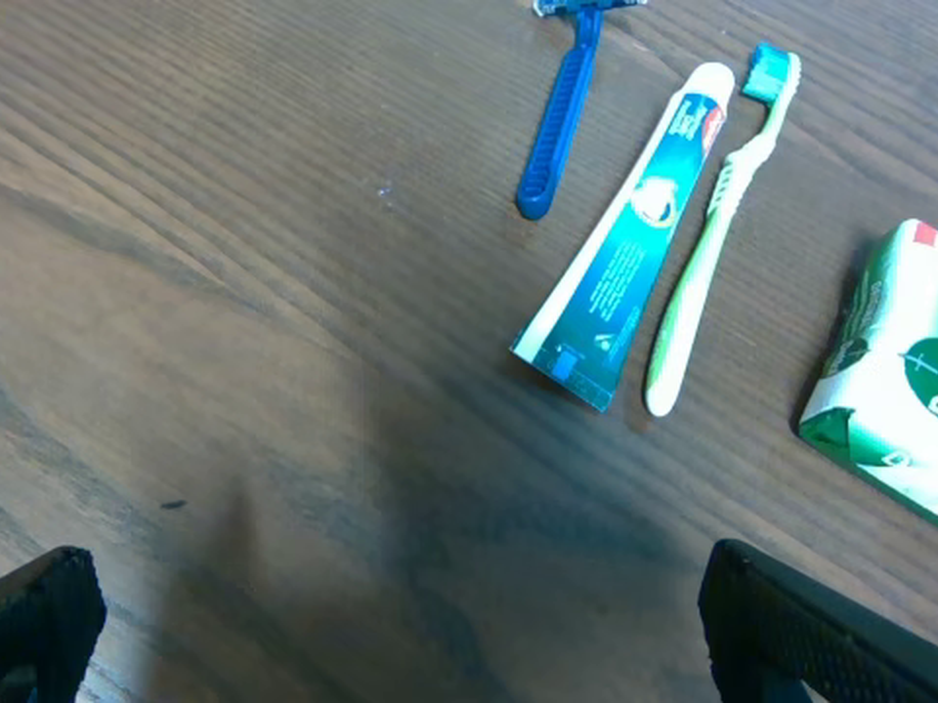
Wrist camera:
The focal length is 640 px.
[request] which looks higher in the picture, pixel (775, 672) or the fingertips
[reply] the fingertips
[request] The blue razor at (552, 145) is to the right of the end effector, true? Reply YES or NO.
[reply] YES
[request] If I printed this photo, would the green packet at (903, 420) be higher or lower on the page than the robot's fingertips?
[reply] higher
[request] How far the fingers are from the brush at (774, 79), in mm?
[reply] 265 mm
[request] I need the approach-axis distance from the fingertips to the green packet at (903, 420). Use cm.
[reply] 7.7 cm
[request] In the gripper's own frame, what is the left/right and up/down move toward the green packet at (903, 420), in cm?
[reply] 14.4 cm to the right and 2.1 cm down
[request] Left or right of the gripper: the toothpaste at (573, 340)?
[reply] right
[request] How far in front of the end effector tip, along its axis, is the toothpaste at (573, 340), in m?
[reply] 0.100 m
